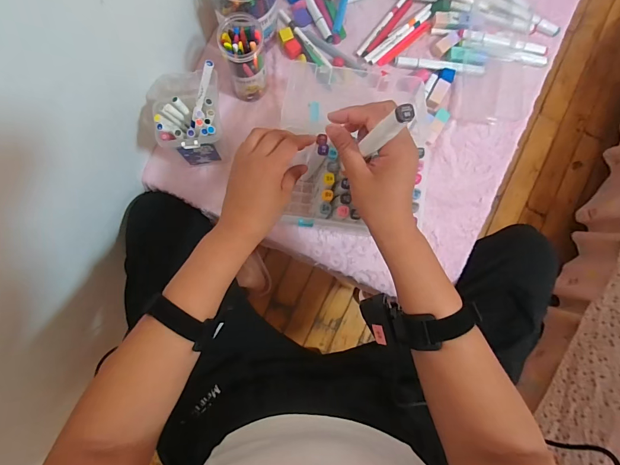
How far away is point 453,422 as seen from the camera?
1.079 ft

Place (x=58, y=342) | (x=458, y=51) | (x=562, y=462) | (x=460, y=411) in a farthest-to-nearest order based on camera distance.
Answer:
(x=562, y=462), (x=458, y=51), (x=58, y=342), (x=460, y=411)

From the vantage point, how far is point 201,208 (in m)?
0.56

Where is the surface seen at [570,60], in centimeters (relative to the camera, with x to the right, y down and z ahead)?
(84.8, -56.6, 120.5)

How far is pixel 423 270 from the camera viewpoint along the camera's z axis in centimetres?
33.4

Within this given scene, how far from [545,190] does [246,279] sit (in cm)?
97.2

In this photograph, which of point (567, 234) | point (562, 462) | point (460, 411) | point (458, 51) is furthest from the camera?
point (567, 234)

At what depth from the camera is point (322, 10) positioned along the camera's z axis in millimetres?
580

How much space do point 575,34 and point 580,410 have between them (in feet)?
3.86

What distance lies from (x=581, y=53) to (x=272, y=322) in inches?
52.91

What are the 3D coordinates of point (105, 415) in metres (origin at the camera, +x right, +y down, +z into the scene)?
(-0.178, 0.159, 0.276)

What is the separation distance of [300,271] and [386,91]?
0.60m

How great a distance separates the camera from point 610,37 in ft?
4.05

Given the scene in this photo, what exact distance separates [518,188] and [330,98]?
33.10 inches

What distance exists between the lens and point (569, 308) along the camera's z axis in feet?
3.18

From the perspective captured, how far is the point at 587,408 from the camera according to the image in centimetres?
79.0

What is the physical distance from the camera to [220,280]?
353 mm

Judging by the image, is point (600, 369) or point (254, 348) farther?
point (600, 369)

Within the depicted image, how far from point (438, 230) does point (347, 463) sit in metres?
0.38

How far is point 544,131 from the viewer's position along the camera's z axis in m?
1.15

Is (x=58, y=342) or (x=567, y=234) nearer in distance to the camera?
(x=58, y=342)

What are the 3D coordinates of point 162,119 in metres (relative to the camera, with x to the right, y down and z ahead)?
(-0.196, -0.149, 0.433)

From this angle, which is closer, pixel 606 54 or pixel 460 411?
pixel 460 411
